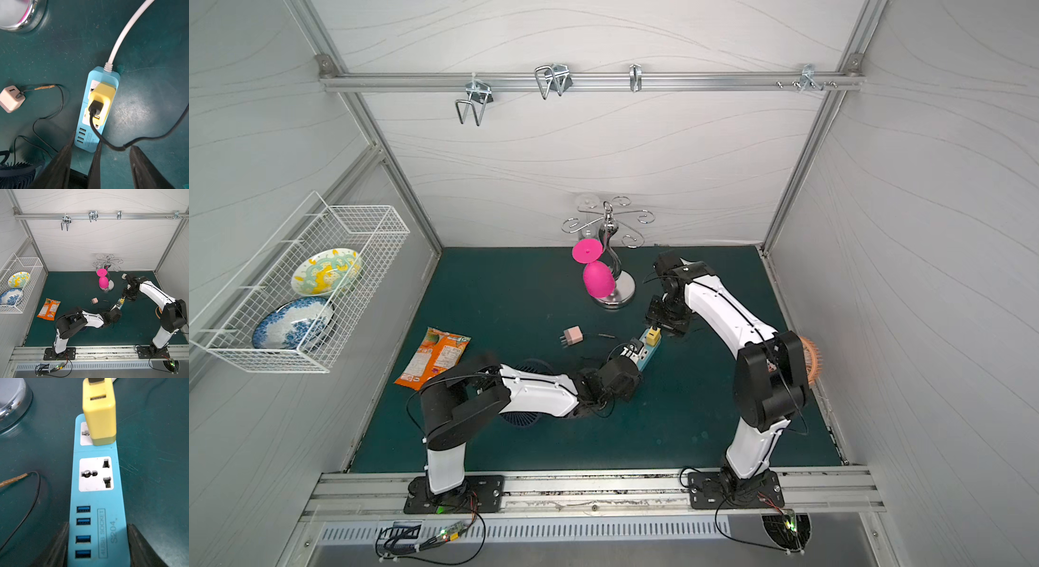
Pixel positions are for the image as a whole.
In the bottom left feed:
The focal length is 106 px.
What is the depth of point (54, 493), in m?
0.129
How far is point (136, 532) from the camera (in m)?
0.081
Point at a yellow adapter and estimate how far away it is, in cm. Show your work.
Location: (99, 420)
Endpoints: (83, 412), (115, 411)
Size in pixels = sqrt((115 - 83)**2 + (412 - 411)**2) = 32 px
Physical size ~ 2.4 cm
Depth = focal length * physical size / size in pixels = 106 * 2.4 / 32 = 7.9 cm
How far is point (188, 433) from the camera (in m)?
0.146
